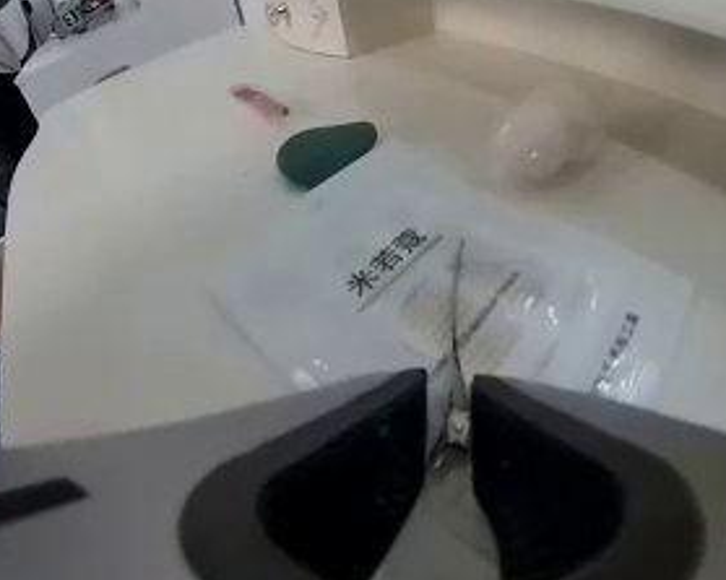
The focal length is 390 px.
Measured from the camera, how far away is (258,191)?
0.678ft

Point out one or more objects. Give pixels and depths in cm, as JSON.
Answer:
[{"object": "pink stick", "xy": [256, 102], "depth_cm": 27.5}]

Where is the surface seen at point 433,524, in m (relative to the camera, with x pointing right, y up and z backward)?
(0.016, -0.062, -0.099)

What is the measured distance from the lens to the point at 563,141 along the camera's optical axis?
0.139m

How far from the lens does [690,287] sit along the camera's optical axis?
11.2 cm

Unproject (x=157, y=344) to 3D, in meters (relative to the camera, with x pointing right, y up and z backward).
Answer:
(-0.083, -0.024, -0.160)

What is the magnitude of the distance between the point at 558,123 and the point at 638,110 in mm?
105

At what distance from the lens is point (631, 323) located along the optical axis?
4.43 inches

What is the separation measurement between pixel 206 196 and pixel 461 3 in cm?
26.9

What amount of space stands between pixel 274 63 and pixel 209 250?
0.801 ft

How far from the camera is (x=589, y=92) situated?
202mm

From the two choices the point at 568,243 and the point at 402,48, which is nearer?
the point at 568,243

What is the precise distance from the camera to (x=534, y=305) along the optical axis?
127mm

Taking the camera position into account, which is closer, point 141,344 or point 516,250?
point 516,250

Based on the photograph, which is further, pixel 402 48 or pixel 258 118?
pixel 402 48

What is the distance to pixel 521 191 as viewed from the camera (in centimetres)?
16.0

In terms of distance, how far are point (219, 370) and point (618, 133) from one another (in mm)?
220

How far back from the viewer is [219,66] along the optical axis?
14.49 inches
